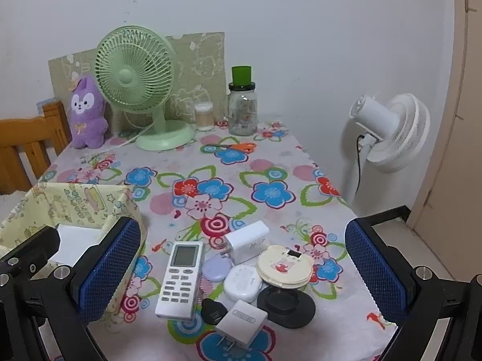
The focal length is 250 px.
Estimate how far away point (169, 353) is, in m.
0.19
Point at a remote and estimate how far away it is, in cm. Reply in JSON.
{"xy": [180, 279], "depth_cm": 26.9}
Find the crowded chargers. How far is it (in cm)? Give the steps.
Pixel: (247, 241)
Opposite edges: (225, 252), (269, 233)
Size in pixels = sqrt((269 - 225)**2 + (252 - 233)**2) = 48 px
True size ~ 6.2 cm
Distance from the camera = focal length * true size / size in pixels = 250 * 6.2 / 48 = 32.3 cm
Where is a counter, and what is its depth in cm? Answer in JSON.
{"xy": [284, 171], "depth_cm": 51.7}
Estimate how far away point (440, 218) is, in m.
0.96
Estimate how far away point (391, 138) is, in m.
0.69
